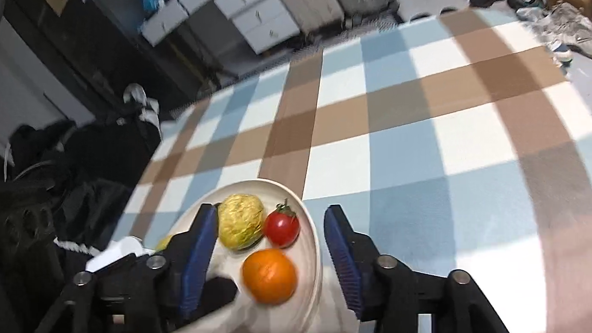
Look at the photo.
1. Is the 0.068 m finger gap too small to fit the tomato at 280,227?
no
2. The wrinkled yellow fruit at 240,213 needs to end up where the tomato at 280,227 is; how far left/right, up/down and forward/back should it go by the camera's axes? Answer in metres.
right: 0.032, then down: 0.006, then back: 0.016
